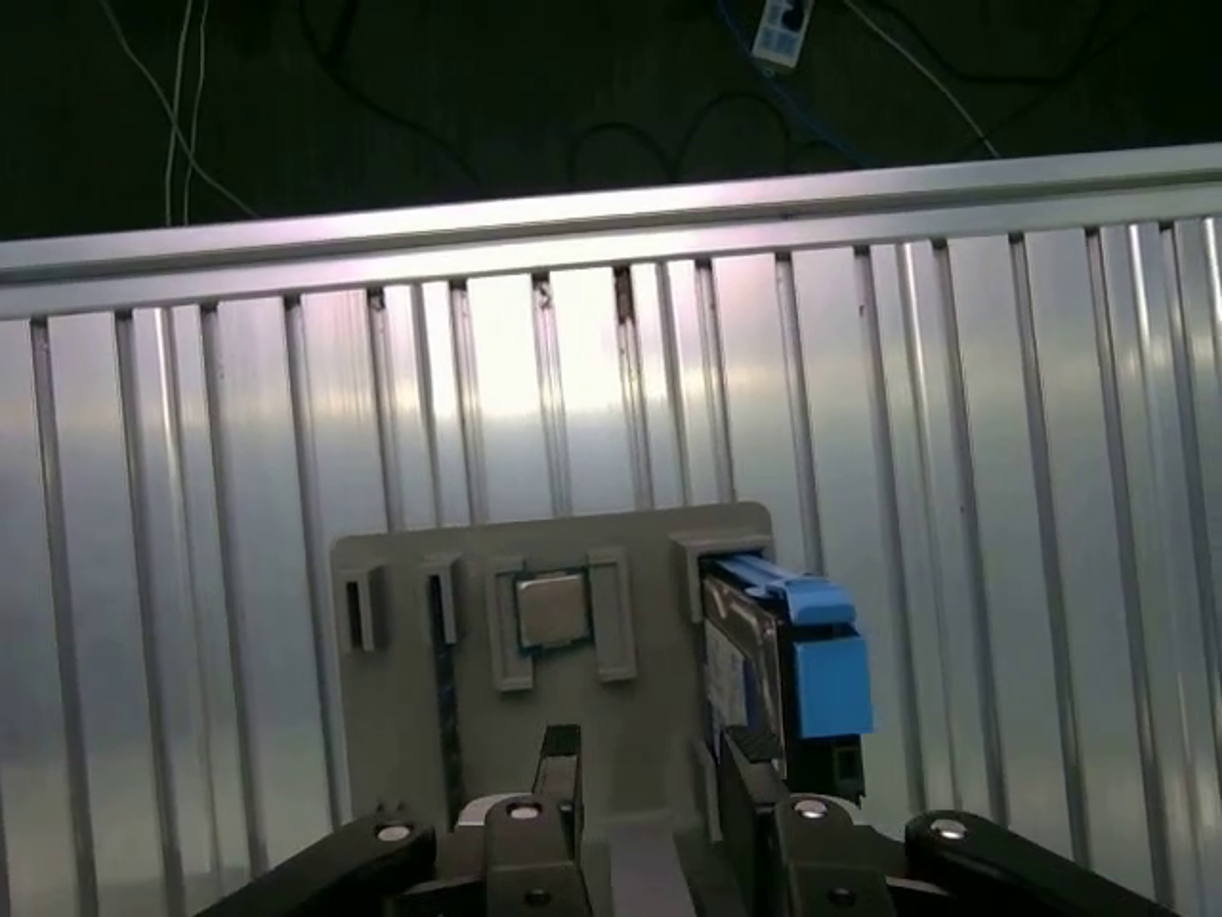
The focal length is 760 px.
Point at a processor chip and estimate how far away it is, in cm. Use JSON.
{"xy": [556, 612], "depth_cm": 34.7}
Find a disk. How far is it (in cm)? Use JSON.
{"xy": [749, 660], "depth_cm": 24.2}
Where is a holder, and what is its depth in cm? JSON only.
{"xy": [650, 545], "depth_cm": 35.8}
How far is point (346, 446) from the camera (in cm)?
36.3
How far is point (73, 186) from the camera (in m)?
1.185
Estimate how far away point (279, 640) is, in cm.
36.0
